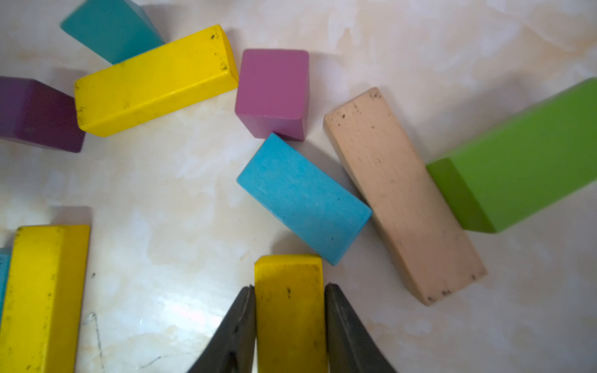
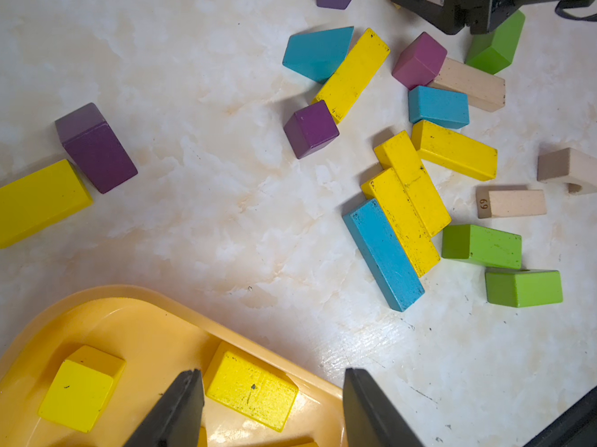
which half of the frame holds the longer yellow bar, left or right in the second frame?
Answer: right
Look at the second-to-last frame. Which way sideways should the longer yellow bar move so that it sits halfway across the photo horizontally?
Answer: right
